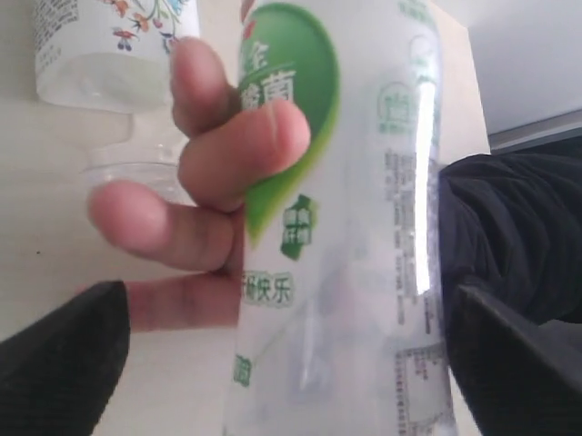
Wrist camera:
**How far does the surface at (487, 35) lie from the point of view of this shot? Tell me briefly.**
It's 0.642 m away.

**Find out if the surface at (172, 384) is farther than 0.13 m from the camera**
Yes

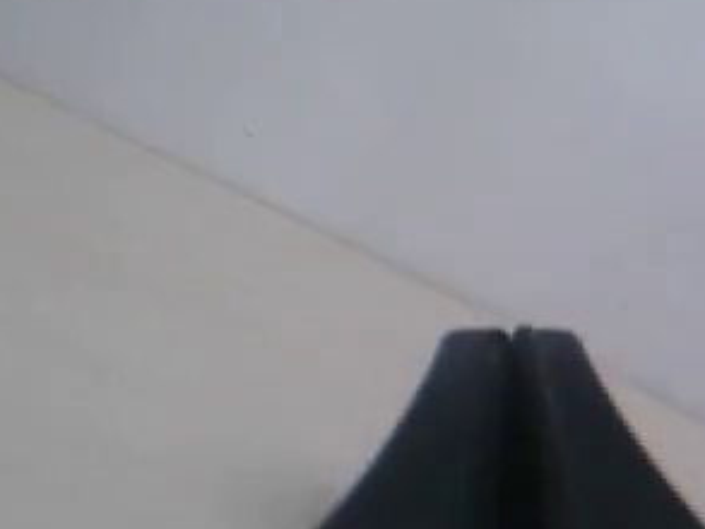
**How far does the surface at (641, 520) lie from the point of view of this shot? Tell me briefly.**
It's 0.083 m away.

**Find out if the surface at (698, 270) is farther than 1 m from the camera**
No

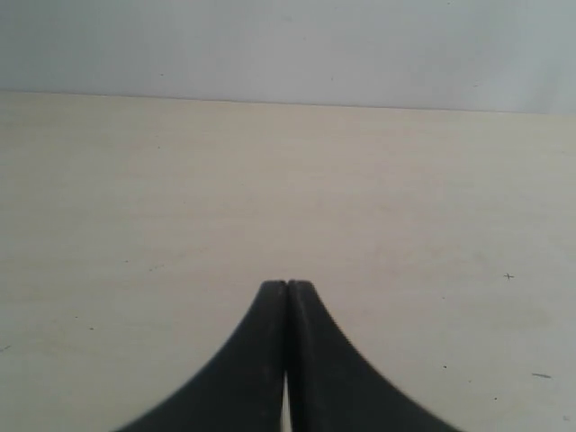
**How far does the surface at (456, 295) lie from the point of view of this shot? Tell me briefly.**
It's 0.387 m away.

**Find out if the surface at (517, 349) is farther than 0.7 m from the camera**
No

